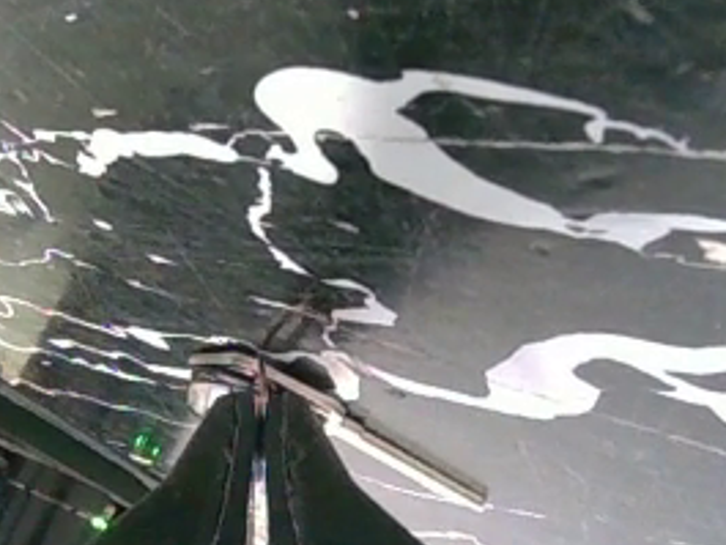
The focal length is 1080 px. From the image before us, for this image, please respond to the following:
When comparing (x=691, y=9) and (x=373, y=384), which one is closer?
(x=691, y=9)

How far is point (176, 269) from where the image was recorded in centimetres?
13.2

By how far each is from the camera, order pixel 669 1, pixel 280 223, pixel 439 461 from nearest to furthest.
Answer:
pixel 669 1
pixel 280 223
pixel 439 461

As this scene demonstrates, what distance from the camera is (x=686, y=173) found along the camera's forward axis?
73mm

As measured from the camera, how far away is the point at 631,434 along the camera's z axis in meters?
0.122

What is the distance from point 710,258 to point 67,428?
10.40 inches

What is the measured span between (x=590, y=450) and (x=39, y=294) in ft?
0.296

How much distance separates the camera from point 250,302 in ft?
0.433

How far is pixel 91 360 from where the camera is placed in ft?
0.662

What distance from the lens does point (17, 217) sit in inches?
5.45

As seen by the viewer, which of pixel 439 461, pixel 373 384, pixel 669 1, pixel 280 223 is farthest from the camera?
pixel 439 461

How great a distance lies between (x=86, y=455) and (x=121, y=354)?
16.4 cm

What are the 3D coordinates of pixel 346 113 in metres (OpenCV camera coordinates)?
(-0.001, -0.012, 0.082)

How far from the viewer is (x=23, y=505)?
1.128ft

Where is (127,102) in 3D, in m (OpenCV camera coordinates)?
(-0.021, -0.015, 0.095)

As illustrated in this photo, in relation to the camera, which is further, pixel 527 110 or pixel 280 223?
pixel 280 223

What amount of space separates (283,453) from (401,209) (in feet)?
0.124

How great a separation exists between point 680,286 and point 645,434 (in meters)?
0.038

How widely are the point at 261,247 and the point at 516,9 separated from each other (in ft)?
0.182

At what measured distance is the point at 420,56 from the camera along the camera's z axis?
72mm

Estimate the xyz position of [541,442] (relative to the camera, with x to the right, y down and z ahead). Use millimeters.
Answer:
(22, 22, 139)

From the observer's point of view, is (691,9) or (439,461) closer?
(691,9)

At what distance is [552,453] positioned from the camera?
0.140 meters
